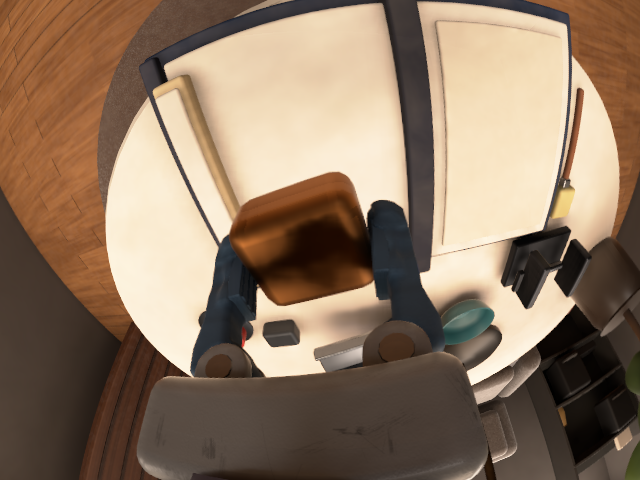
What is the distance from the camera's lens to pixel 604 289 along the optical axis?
13.02 inches

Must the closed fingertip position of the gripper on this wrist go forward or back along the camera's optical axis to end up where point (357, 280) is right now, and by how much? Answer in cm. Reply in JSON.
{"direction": "back", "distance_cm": 1.8}

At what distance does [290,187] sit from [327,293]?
4.6 centimetres

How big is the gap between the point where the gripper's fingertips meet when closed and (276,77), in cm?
16.4

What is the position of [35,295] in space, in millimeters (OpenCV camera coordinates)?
(-2217, 432, 1187)

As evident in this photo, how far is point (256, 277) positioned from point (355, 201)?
50 mm

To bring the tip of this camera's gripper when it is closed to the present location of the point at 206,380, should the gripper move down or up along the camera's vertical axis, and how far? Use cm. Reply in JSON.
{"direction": "down", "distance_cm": 3.3}

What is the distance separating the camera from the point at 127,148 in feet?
0.851

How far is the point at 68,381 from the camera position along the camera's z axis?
125.8 cm

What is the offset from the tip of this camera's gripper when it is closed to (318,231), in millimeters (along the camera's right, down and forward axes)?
(4, -1, -32)

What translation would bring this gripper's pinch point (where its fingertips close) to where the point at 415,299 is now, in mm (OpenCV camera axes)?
(33, 19, -49)

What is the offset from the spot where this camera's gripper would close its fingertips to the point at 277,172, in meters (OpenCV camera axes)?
(-0.038, -0.066, 0.135)

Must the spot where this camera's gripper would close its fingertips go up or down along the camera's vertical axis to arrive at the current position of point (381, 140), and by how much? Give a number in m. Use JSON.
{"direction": "up", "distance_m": 0.094}

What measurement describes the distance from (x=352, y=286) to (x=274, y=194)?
0.160 ft

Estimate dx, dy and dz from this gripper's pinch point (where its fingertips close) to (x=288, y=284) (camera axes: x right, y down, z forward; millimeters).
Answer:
(-8, 20, -17)

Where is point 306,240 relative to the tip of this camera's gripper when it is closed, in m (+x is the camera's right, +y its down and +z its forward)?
(0.000, 0.002, -0.030)

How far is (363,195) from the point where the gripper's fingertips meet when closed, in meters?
0.168

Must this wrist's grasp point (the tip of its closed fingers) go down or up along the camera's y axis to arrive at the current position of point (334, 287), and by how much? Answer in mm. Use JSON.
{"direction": "down", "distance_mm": 21}

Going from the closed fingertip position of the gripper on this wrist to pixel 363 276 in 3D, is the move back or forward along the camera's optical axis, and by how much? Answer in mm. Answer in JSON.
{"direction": "back", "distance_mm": 18}

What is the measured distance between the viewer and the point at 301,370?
1.937 ft
